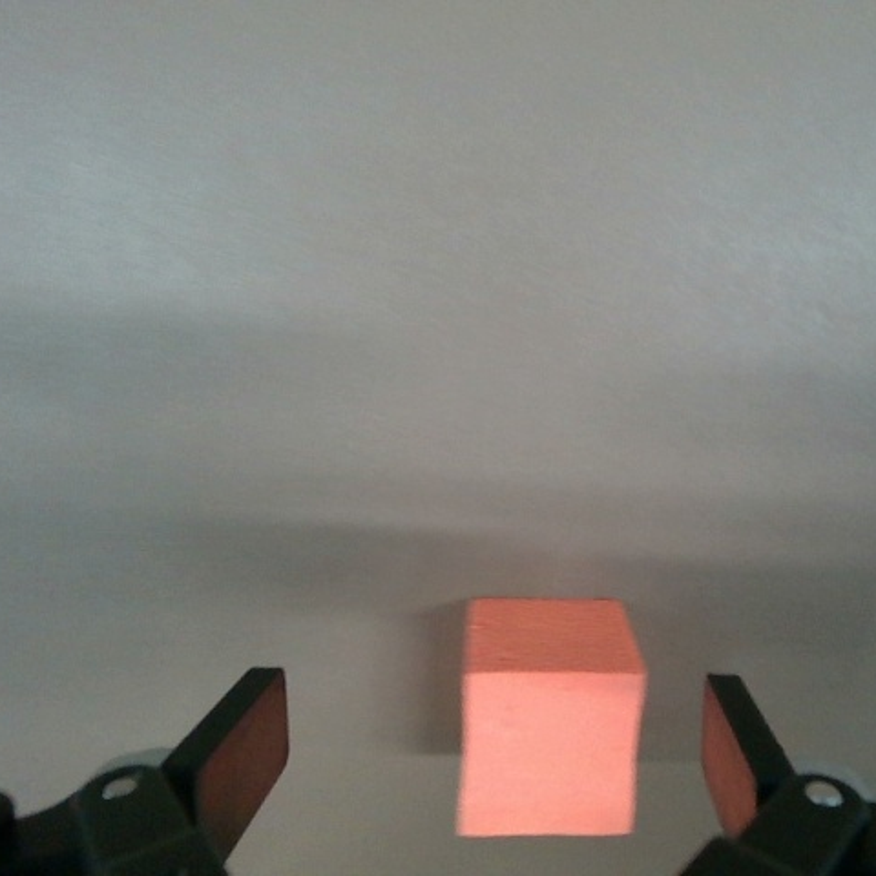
grip width for the orange block at (548, 723) (cm) ... 6.0
distance from camera to the orange block at (548, 723) (cm) ... 23.3
